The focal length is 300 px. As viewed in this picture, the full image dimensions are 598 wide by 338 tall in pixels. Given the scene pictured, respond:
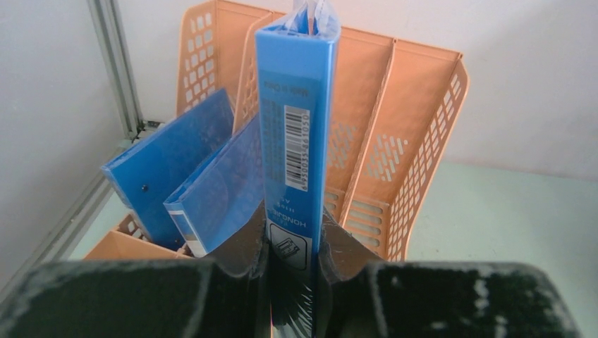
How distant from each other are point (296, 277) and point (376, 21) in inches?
19.78

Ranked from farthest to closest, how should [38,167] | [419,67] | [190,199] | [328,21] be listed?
[38,167] > [419,67] > [190,199] > [328,21]

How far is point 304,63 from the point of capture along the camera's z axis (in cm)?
6.3

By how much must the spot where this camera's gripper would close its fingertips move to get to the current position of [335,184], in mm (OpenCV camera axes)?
(63, 7, 388)

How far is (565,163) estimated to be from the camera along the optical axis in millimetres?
680

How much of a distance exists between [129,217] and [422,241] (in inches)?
16.77

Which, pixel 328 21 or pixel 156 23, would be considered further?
pixel 156 23

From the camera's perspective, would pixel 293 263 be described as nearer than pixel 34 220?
Yes

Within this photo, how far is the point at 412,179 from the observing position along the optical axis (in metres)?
0.423

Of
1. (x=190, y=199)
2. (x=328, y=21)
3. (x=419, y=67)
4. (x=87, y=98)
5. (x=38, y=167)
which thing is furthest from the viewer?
(x=87, y=98)

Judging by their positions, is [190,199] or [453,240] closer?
[190,199]

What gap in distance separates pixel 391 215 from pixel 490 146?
332mm

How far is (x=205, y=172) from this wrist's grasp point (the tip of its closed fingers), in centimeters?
18.8

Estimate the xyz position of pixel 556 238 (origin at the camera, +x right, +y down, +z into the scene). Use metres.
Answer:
(0.463, 0.124, 0.544)

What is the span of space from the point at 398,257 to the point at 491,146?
1.426 feet

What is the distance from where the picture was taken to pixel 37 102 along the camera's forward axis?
396 mm

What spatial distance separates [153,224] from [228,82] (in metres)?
0.235

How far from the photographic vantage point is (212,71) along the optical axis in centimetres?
43.6

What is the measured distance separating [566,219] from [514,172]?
0.135m

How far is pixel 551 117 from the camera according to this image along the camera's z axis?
1.987 ft

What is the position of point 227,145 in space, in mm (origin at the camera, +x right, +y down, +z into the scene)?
(-83, -28, 346)

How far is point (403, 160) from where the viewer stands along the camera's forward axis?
1.542ft

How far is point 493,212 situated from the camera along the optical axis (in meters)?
0.572

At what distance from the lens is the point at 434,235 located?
507 millimetres

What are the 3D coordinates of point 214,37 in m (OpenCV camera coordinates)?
(-0.118, -0.183, 0.415)

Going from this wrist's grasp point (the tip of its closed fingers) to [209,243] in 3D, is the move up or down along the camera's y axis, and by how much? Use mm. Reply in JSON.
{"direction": "down", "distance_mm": 57}

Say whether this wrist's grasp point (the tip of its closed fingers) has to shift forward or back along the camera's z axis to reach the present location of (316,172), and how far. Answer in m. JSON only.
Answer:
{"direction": "back", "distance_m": 0.074}
